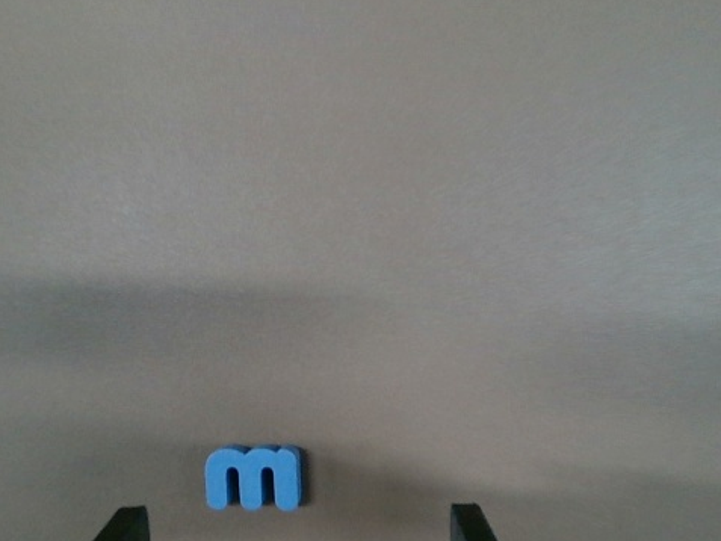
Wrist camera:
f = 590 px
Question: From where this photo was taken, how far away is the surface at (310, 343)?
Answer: 22.4cm

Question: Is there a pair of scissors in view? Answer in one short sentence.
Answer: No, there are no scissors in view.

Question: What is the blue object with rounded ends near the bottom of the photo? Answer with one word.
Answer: Letter

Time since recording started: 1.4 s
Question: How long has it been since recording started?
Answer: 1.4 seconds

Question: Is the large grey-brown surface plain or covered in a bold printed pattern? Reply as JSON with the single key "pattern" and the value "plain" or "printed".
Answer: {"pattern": "plain"}

